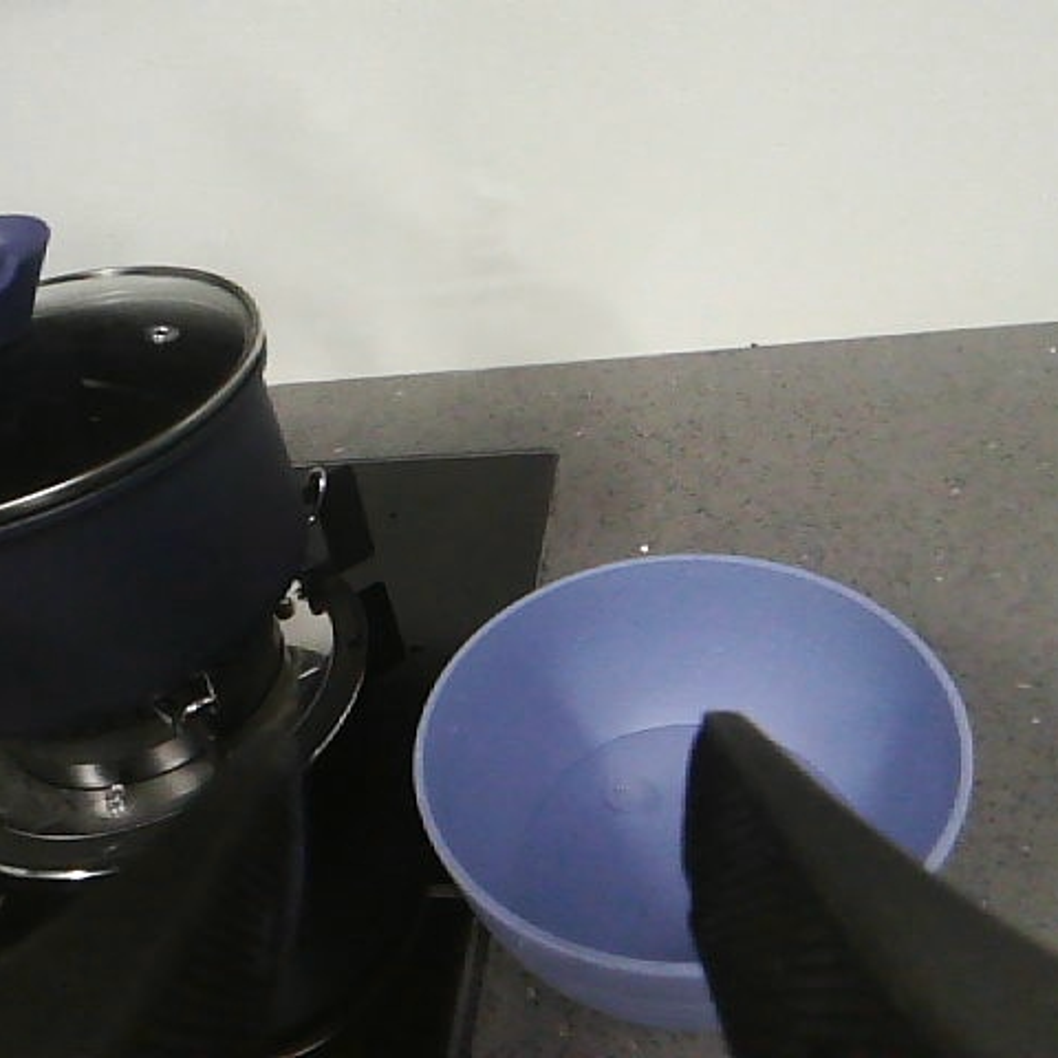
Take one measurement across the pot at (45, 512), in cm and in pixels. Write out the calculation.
Physical size ~ 16.5 cm
Edges: (46, 228), (46, 732)
Size in the image = 732 - 228 = 504 px
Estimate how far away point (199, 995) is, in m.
0.079
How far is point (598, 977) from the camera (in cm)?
25.6
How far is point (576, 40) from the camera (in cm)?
53.6
